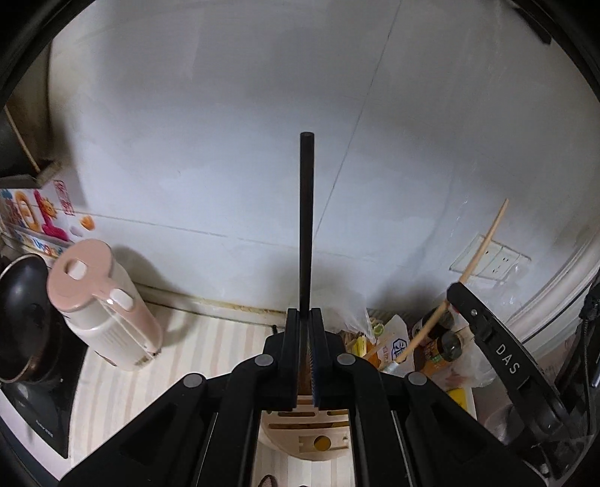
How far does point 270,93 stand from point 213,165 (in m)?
0.101

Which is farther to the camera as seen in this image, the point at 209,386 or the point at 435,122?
the point at 435,122

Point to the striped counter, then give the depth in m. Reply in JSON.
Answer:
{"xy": [225, 345], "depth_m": 0.404}

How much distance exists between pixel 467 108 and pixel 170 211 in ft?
1.265

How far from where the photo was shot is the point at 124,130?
175mm

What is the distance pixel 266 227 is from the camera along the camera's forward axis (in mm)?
293

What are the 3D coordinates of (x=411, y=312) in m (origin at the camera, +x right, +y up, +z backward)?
(0.247, -0.135, -0.467)

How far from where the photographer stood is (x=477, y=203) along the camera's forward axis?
0.849ft

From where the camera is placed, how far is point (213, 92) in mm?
168

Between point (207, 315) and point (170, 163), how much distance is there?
31.8cm

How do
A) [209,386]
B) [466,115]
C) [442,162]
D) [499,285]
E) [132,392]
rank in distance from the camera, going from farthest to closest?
[499,285]
[132,392]
[442,162]
[466,115]
[209,386]

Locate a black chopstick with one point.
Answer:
(306, 225)

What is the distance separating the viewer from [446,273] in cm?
37.0

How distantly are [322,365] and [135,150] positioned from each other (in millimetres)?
287

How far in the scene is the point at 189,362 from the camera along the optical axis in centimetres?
35.8

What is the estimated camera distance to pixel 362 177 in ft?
0.798

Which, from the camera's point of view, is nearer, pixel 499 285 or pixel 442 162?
pixel 442 162

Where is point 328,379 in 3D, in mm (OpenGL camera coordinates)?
(8, -42, -69)

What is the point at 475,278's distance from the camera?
379mm
